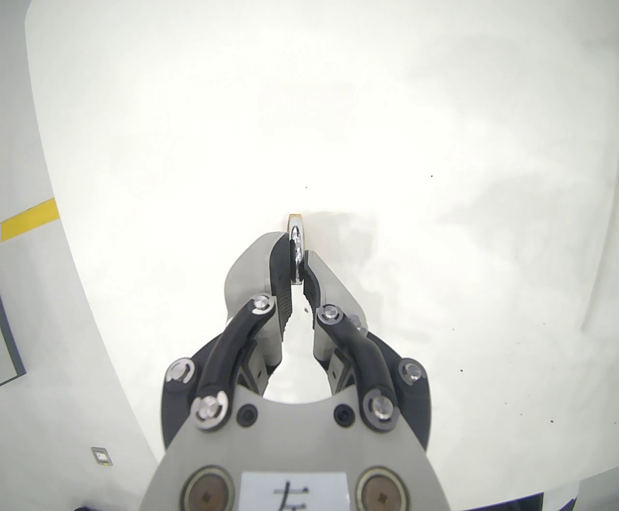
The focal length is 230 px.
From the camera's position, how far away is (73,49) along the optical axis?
0.17m

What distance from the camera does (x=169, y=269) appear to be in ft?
0.64

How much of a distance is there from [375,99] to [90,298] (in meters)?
0.30

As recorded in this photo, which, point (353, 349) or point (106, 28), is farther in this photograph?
point (106, 28)

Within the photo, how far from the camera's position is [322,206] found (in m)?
0.17

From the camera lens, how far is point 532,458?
187mm

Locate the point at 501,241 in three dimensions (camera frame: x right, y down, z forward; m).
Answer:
(0.145, -0.011, 0.160)

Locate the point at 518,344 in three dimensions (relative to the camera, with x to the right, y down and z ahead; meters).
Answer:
(0.172, 0.069, 0.171)

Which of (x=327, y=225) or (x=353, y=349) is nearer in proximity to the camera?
(x=353, y=349)

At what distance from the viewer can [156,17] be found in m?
0.16

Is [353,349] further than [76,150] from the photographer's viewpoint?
No

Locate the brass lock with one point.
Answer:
[295,221]

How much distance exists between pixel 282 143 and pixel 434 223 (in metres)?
0.12

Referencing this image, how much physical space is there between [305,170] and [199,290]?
0.429 ft

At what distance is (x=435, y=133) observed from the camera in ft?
0.50

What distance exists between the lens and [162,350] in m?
0.21

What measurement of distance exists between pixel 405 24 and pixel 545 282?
21.0cm

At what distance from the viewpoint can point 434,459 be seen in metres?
0.20
